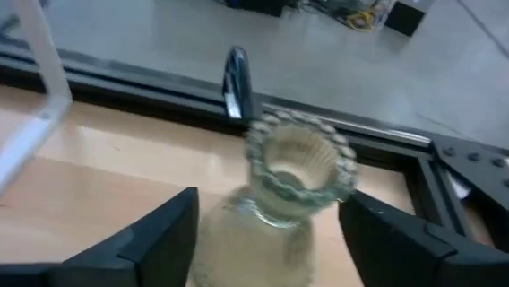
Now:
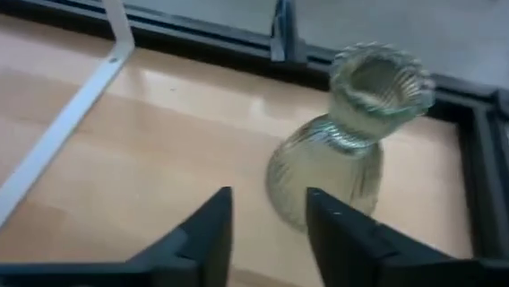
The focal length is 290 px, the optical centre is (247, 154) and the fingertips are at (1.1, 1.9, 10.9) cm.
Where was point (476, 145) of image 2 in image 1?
[425, 193]
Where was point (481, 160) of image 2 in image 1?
[433, 206]
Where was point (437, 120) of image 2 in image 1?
[387, 170]
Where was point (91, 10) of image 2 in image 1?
[18, 61]
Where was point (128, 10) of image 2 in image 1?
[65, 60]
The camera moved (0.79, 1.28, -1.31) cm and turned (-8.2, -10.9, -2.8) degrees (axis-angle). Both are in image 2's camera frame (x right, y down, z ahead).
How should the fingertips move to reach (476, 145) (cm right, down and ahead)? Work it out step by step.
Same point in image 1: (425, 193)
Lens distortion: small
Without the rotation = (425, 193) rotated by (8.2, 10.9, 2.8) degrees = (508, 165)
Disparity in x = 508 − 476 = 32 px
Pixels from centre = 508 − 247 = 261 px
Depth = (focal length × move right − pixels from centre × move ahead) / disparity = (290 × 0.79 − 261 × (-1.31)) / 32 = (229.1 − (-341.91)) / 32 = 571.01 / 32 = 17.8 cm
Right of the camera ≈ 14.2 cm
Down from the camera ≈ -0.5 cm
Offset = (right, down, depth) − fingertips = (14.2, -0.5, 17.8) − (1.1, 1.9, 10.9) = (13.1, -2.4, 6.9) cm
Would the fingertips close on that exact spot? no
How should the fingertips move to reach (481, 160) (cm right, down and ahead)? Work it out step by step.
Same point in image 1: (433, 206)
Lens distortion: small
Without the rotation = (433, 206) rotated by (8.2, 10.9, 2.8) degrees = (516, 180)
Disparity in x = 516 − 481 = 35 px
Pixels from centre = 516 − 247 = 269 px
Depth = (focal length × move right − pixels from centre × move ahead) / disparity = (290 × 0.79 − 269 × (-1.31)) / 35 = (229.1 − (-352.39)) / 35 = 581.49 / 35 = 16.6 cm
Right of the camera ≈ 13.6 cm
Down from the camera ≈ 0.4 cm
Offset = (right, down, depth) − fingertips = (13.6, 0.4, 16.6) − (1.1, 1.9, 10.9) = (12.5, -1.5, 5.7) cm
Would the fingertips close on that exact spot? no
